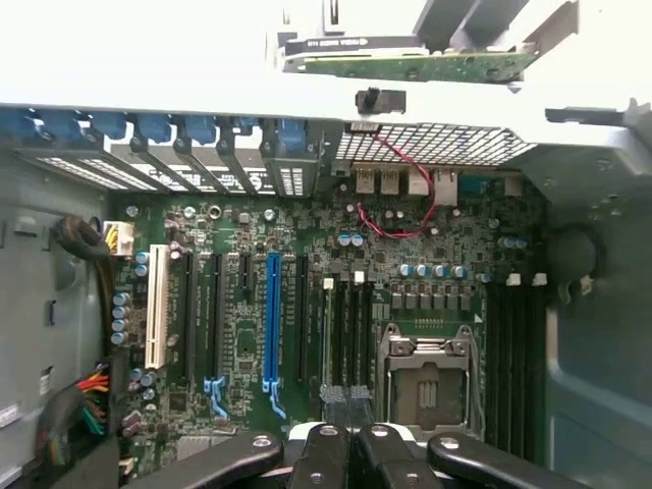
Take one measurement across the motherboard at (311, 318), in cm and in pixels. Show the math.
True size ≈ 27.5 cm
Edges: (112, 336), (486, 303)
Size in pixels = √((486 − 112)² + (336 − 303)²) = 375 px
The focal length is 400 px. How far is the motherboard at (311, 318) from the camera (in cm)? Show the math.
Distance from the camera = focal length × true size ÷ size in pixels = 400 × 27.5 ÷ 375 = 29.3 cm
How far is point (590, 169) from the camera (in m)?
0.21
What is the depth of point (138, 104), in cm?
14.7
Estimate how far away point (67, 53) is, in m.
0.31
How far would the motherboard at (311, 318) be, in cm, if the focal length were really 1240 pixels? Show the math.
Distance from the camera = focal length × true size ÷ size in pixels = 1240 × 27.5 ÷ 375 = 90.9 cm
